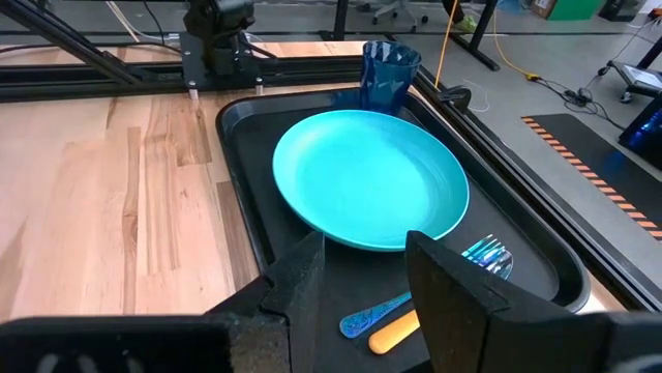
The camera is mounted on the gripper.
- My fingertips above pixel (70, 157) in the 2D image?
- no
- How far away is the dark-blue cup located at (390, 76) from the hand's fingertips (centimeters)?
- 43.0 cm
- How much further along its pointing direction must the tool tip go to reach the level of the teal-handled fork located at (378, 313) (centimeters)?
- 16.7 cm
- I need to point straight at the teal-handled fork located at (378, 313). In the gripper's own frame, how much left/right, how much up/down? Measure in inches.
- 1.1 in to the right / 6.9 in down
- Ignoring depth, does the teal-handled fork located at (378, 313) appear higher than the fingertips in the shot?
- no
